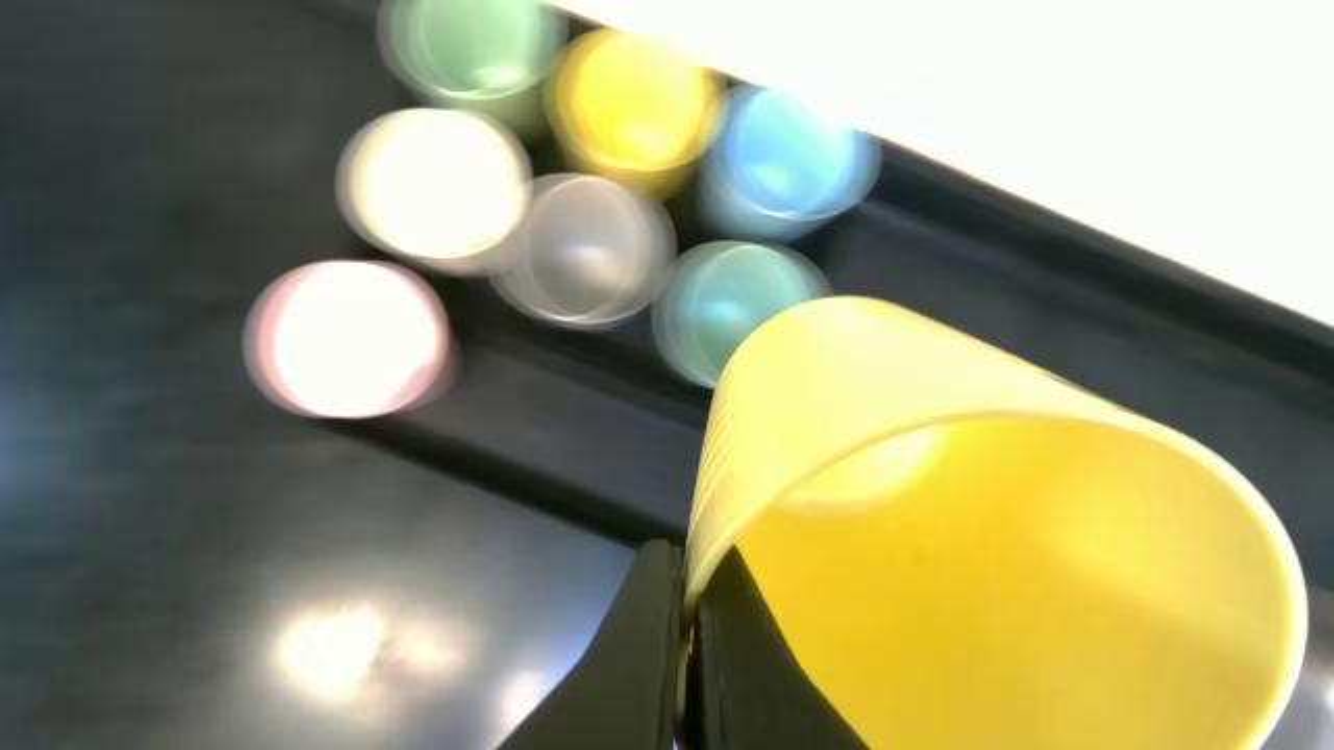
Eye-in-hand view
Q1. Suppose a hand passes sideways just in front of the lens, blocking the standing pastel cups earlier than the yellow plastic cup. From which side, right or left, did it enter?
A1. Left.

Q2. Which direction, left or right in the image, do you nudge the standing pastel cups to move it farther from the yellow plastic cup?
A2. Left.

